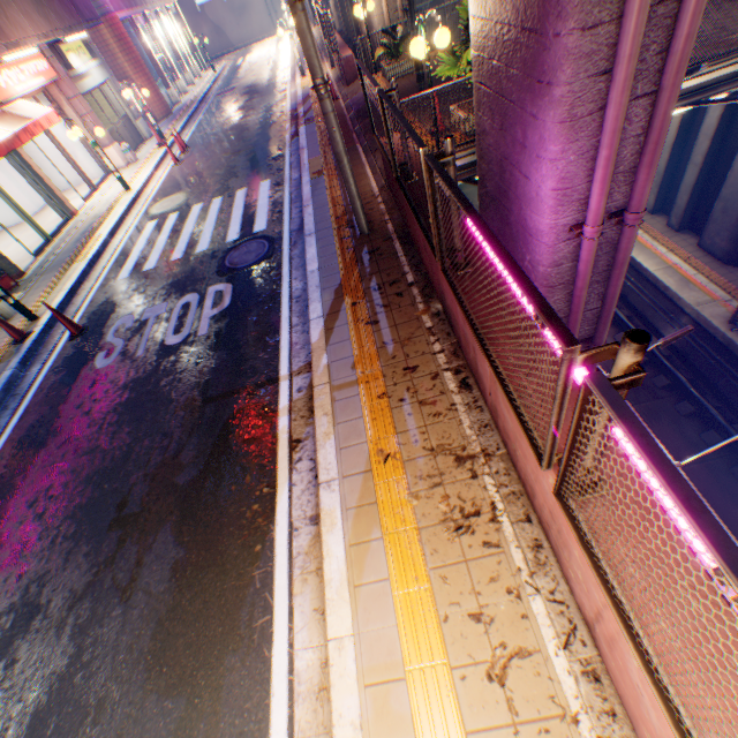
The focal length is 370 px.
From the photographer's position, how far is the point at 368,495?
147 inches

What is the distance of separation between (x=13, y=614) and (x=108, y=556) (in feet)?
3.77

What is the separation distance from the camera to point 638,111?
423 cm

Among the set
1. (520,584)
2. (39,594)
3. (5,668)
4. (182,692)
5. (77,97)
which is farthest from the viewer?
(77,97)

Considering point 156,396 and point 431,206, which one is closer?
point 431,206

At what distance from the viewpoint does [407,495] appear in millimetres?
3619

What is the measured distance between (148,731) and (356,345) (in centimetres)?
433

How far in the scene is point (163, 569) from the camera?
13.3ft

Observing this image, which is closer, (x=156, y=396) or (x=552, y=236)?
(x=552, y=236)

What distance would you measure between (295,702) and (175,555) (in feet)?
6.62

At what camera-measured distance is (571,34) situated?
3.66 m

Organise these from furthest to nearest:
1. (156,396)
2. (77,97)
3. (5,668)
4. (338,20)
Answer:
(338,20), (77,97), (156,396), (5,668)

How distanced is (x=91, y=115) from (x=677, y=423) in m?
23.3

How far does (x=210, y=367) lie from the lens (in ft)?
19.9

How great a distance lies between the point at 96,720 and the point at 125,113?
75.5 ft

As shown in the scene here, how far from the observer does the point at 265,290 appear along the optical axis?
281 inches

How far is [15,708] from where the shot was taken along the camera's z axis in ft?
11.6

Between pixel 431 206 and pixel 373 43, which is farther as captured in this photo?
pixel 373 43

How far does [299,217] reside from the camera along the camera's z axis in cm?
879

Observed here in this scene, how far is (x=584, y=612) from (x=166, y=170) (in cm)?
1853

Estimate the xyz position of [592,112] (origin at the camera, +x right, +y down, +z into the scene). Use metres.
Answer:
(2.52, -2.90, 4.16)

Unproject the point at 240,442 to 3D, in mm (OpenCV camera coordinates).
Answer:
(-1707, 972, 4898)

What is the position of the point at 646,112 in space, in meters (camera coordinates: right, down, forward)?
(3.19, -2.95, 4.25)
